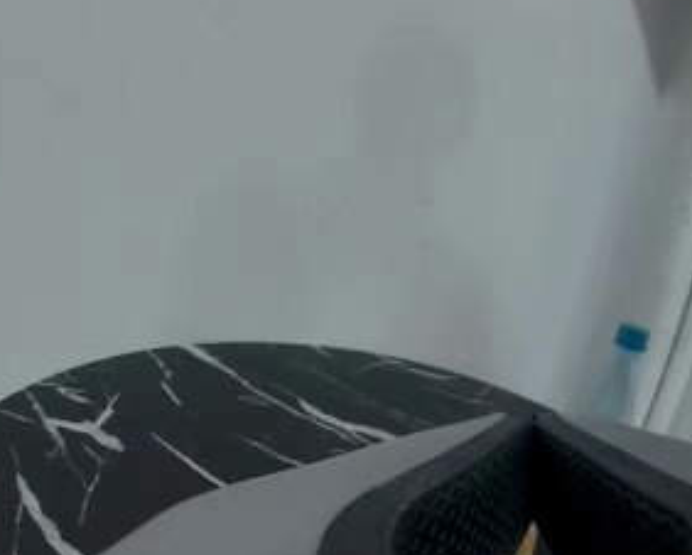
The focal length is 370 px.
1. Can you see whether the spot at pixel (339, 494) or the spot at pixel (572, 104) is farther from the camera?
The spot at pixel (572, 104).
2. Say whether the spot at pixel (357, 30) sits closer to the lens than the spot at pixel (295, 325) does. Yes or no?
Yes.
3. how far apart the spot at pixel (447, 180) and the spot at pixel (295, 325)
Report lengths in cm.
Approximately 36.4 centimeters.
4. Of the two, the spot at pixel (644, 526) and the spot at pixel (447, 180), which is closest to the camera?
The spot at pixel (644, 526).
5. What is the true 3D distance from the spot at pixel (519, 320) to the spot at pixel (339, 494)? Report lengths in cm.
Approximately 81.1 centimeters.
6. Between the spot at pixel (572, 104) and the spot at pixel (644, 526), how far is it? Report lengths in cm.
Approximately 87.0 centimeters.
